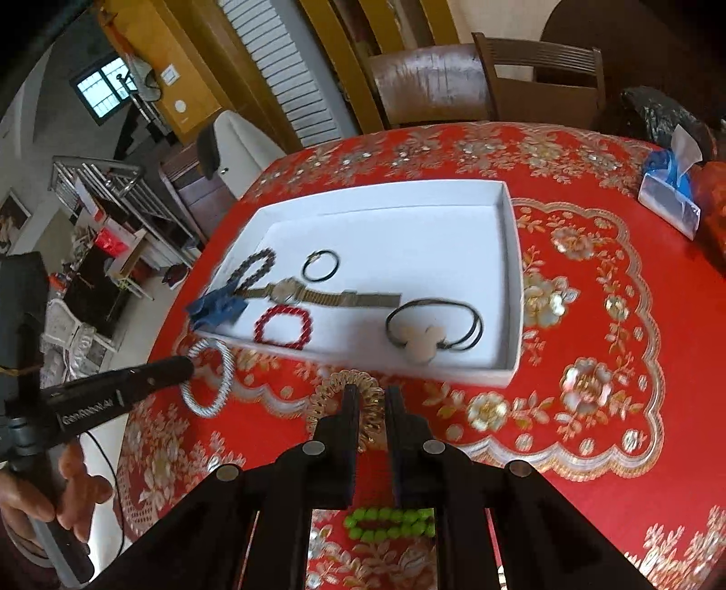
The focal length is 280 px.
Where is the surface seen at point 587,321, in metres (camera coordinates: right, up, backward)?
(0.185, 0.001, -0.180)

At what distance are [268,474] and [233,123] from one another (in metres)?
0.926

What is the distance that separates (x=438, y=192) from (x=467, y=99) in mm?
659

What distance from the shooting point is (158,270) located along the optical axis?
7.742ft

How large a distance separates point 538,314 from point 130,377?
0.979 feet

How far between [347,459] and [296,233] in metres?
0.336

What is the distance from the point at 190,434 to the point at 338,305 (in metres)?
0.226

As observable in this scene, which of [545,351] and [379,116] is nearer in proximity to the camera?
[545,351]

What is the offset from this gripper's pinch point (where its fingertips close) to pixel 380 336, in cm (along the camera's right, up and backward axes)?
(1.1, 2.4, -10.6)

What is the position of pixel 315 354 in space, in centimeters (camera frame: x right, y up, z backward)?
(-4.5, -2.8, -24.5)

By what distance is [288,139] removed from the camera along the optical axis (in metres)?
0.943

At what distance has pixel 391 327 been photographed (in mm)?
237

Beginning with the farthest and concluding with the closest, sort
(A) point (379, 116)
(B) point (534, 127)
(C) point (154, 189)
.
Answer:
1. (C) point (154, 189)
2. (A) point (379, 116)
3. (B) point (534, 127)

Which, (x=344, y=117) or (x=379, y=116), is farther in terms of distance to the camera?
(x=344, y=117)

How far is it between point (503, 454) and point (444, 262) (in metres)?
0.175

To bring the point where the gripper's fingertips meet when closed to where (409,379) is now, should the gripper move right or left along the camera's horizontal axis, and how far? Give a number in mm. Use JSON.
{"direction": "right", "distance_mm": 32}

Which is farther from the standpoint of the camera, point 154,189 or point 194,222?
point 154,189

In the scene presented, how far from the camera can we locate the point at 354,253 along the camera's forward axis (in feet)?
0.975

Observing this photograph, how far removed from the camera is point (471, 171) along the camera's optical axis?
0.316m

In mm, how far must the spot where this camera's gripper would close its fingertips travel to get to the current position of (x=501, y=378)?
96

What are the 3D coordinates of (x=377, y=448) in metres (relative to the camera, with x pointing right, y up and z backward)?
(0.009, -0.094, -0.194)

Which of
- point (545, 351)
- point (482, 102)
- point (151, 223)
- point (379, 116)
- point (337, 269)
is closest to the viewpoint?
point (545, 351)

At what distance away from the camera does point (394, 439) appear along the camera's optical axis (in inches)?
3.05

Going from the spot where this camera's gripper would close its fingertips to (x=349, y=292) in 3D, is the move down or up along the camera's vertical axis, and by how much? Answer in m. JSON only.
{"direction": "up", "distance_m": 0.065}

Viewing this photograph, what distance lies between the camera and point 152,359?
35.2 cm

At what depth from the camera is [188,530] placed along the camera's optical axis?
41 millimetres

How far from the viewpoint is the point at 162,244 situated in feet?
6.245
